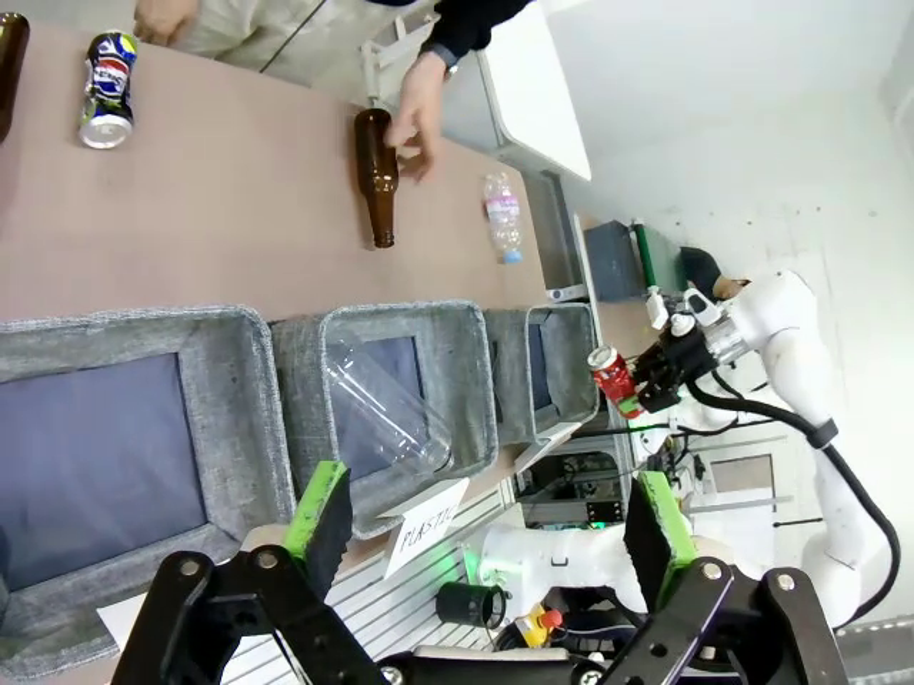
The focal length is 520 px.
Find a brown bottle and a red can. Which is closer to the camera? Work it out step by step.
Brown bottle: at (376, 160), depth ≈ 63.8 cm
Red can: at (607, 364), depth ≈ 77.1 cm
Compare the depths: 63.8 < 77.1
Closer to the camera: brown bottle
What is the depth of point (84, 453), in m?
0.340
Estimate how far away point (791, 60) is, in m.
2.047
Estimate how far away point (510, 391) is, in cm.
79.5
